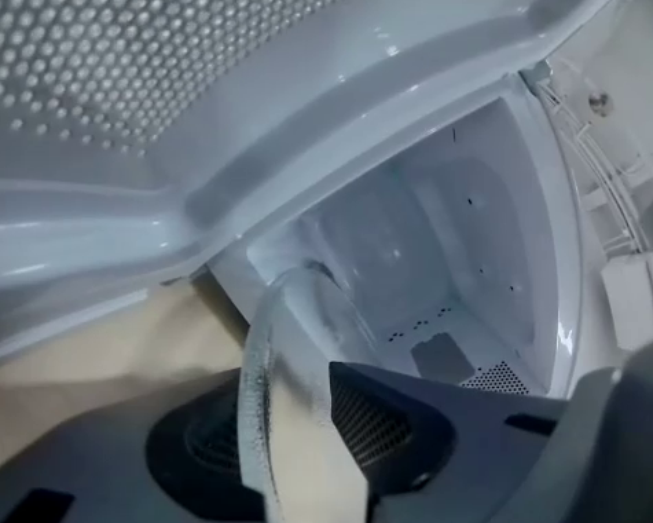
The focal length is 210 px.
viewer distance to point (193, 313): 112 mm
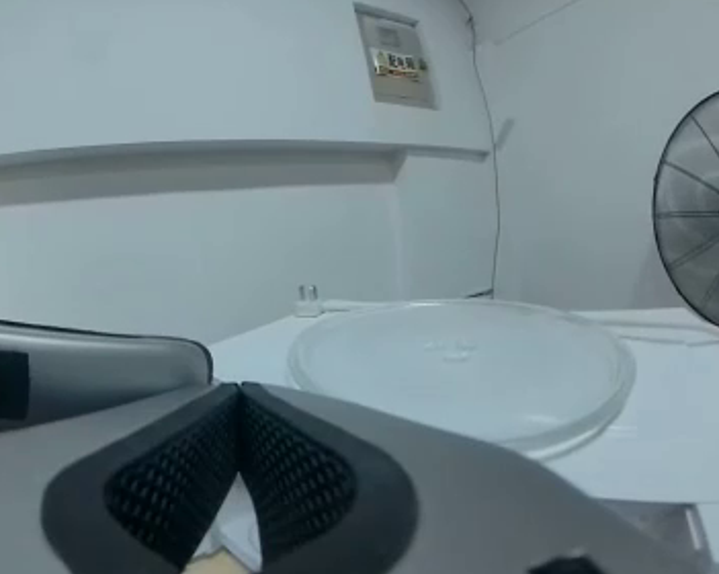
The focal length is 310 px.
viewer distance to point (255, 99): 960 mm
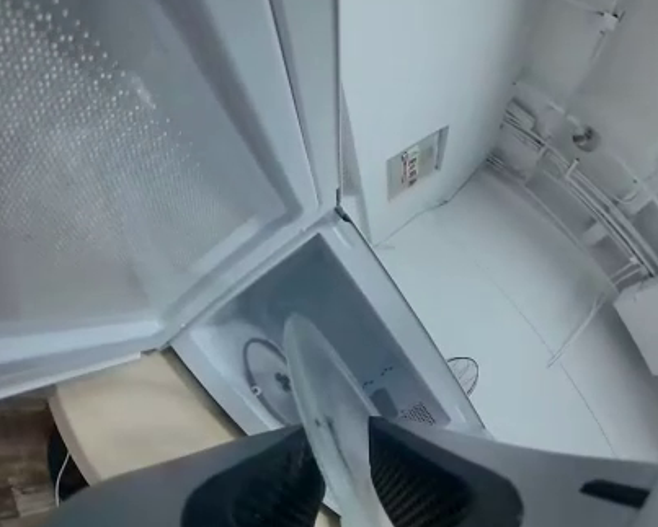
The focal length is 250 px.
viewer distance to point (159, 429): 174 mm
